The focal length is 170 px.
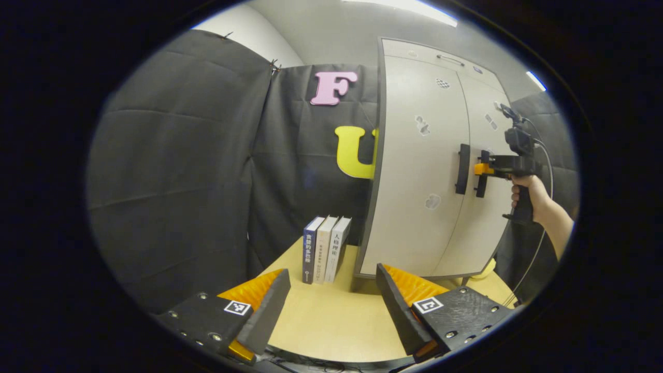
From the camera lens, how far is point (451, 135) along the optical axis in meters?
0.344

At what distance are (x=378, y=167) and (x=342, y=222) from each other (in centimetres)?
30.3

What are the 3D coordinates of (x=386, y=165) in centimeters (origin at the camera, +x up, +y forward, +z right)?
(6.8, 40.1, 14.4)

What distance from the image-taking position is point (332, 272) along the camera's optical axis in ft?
1.822

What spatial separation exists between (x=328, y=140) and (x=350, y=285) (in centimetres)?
81.9

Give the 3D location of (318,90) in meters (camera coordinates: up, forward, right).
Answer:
(0.692, 0.863, -0.072)

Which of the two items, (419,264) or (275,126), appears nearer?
(419,264)

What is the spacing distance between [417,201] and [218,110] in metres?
0.925

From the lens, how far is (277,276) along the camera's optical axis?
0.122 metres

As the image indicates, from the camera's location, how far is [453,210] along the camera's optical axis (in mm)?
374

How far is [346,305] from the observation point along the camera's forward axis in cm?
44.1

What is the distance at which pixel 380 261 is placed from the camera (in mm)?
449

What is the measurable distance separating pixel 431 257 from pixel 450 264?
4.12 inches

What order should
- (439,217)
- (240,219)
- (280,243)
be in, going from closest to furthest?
(439,217)
(240,219)
(280,243)

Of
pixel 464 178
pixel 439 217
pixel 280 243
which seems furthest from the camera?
pixel 280 243

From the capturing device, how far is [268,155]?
2.912 feet

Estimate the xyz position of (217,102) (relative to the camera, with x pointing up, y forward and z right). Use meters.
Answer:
(0.472, 0.560, -0.550)

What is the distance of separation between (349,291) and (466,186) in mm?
582

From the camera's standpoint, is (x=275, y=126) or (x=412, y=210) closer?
(x=412, y=210)

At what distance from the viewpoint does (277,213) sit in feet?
3.134

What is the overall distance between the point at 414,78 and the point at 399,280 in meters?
0.540

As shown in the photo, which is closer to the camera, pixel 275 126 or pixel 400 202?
pixel 400 202

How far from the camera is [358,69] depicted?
81.2 centimetres
